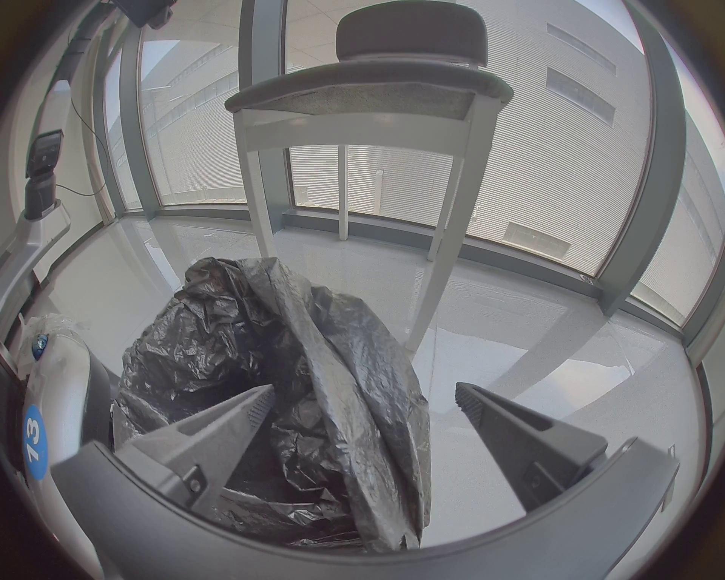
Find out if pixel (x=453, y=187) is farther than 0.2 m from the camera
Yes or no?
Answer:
Yes
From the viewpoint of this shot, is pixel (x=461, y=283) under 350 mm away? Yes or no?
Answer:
No
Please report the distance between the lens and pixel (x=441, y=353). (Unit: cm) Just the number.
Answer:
38.1
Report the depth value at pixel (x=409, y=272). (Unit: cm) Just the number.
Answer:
58.7
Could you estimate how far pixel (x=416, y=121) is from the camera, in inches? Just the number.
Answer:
6.1
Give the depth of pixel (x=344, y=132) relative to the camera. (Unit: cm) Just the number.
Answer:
18.7
